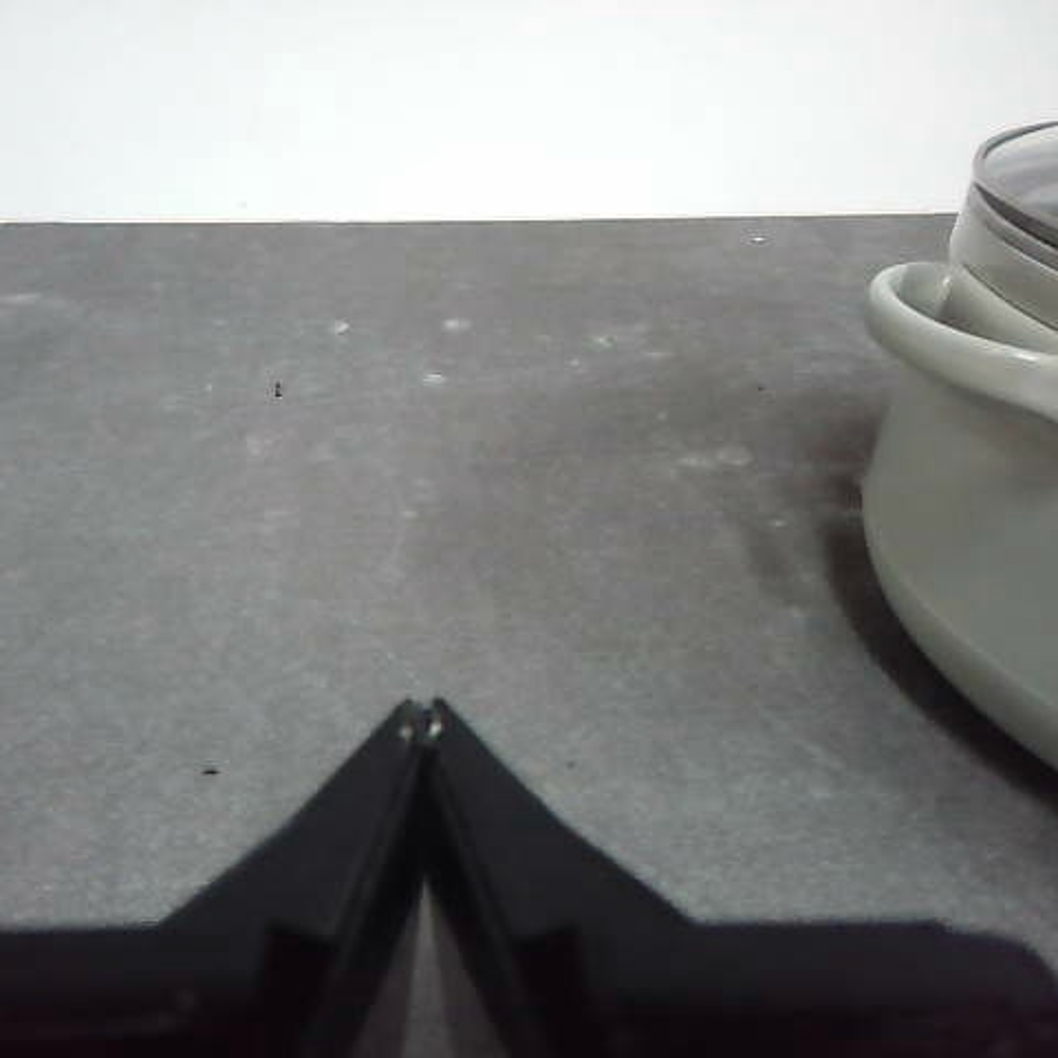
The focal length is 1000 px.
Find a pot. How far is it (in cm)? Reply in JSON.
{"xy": [986, 490], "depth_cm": 25.9}
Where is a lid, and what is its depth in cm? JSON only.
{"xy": [1054, 159], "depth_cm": 31.8}
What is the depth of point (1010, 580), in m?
0.256
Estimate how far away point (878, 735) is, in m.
0.295
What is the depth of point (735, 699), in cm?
30.8
